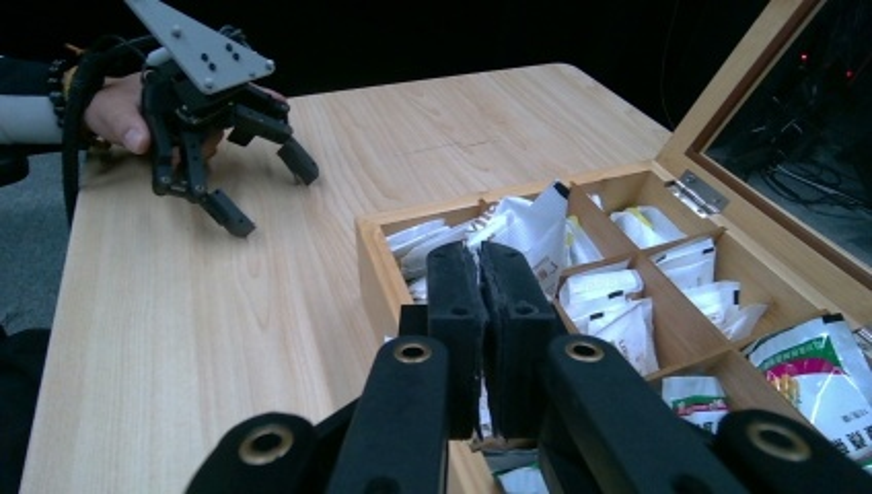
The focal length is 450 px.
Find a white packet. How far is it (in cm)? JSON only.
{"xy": [694, 396], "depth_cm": 20.8}
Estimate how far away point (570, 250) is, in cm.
29.4
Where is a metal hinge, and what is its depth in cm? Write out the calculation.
Location: (698, 194)
Endpoints: (678, 179), (718, 211)
Apparent size = sqrt((718 - 678)**2 + (211 - 179)**2) = 51 px
True size ~ 3.5 cm
Distance from the camera = focal length * true size / apparent size = 450 * 3.5 / 51 = 30.9 cm
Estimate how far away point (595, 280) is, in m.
0.25
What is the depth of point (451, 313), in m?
0.08
